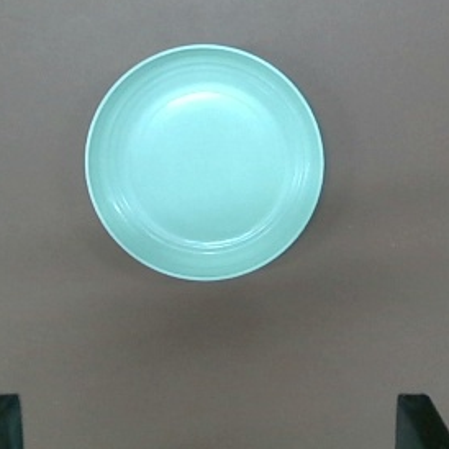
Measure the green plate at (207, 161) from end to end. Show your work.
Real size ≈ 19.9 cm
Opposite edges: (97, 109), (311, 216)
Apparent size = √((311 - 97)² + (216 - 109)²) = 239 px
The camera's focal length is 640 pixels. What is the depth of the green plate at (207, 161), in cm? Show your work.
Depth = focal length · real size / apparent size = 640 · 19.9 / 239 = 53.3 cm
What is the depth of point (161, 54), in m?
0.513
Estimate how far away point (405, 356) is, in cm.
58.3
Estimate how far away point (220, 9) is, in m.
0.537
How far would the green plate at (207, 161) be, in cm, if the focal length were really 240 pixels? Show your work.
Depth = focal length · real size / apparent size = 240 · 19.9 / 239 = 20.0 cm
